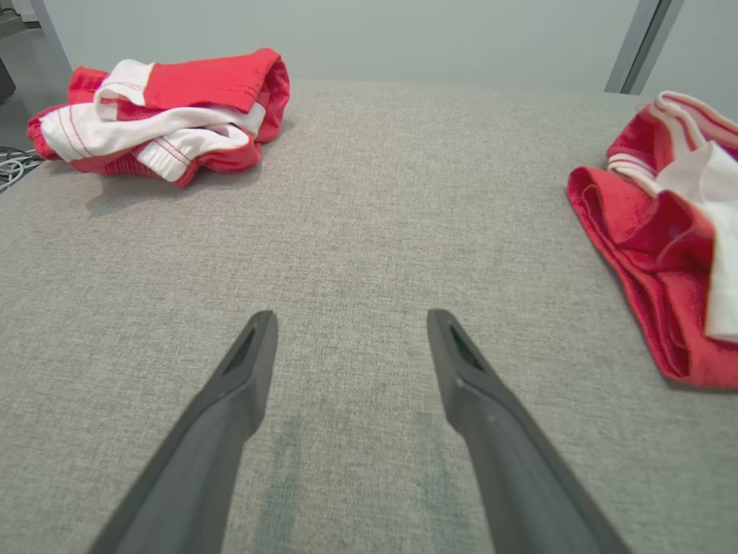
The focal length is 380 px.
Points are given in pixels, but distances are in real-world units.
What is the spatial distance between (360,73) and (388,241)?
57.0 cm

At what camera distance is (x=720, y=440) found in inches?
5.01

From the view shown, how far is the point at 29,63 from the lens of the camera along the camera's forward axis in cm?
171.8

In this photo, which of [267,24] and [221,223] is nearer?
[221,223]

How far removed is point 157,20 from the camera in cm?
62.6

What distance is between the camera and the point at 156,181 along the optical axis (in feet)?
0.79

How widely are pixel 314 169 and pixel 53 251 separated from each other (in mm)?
154

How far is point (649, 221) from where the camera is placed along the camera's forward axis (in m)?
0.16

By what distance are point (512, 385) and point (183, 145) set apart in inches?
8.14

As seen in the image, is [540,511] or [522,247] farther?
[522,247]

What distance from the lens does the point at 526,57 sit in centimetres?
62.0

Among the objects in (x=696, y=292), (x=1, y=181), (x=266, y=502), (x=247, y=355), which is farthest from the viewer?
(x=1, y=181)

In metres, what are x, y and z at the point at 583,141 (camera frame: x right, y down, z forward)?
(0.152, -0.096, 0.270)

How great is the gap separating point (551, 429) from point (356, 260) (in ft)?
0.36

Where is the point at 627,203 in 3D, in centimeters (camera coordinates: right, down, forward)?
(12.7, -3.6, 18.6)

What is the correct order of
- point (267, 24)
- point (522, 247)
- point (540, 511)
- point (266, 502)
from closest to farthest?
1. point (540, 511)
2. point (266, 502)
3. point (522, 247)
4. point (267, 24)

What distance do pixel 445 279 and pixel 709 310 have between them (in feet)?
0.33

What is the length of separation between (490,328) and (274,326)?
9.6 centimetres

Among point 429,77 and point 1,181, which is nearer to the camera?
point 429,77

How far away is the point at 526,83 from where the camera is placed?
64.5cm

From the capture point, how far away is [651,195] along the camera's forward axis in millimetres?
186

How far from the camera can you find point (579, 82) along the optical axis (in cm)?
63.6

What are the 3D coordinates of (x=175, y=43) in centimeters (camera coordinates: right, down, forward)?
(-33.4, -40.4, 64.8)
